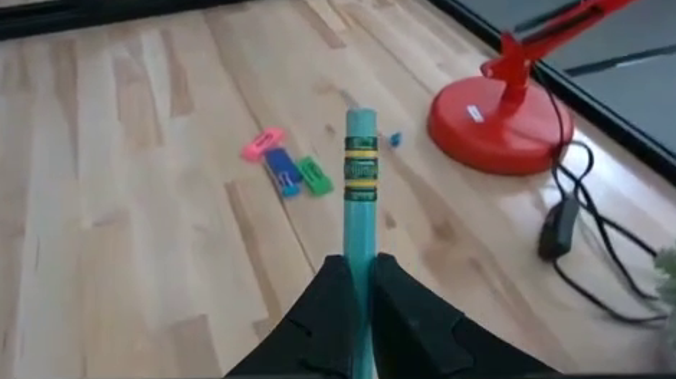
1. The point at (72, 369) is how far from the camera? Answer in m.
0.313 m
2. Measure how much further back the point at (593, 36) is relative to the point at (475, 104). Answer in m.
2.093 m
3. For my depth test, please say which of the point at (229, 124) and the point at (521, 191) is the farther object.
the point at (229, 124)
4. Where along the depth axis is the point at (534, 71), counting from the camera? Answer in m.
0.590 m
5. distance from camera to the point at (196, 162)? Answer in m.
0.471 m
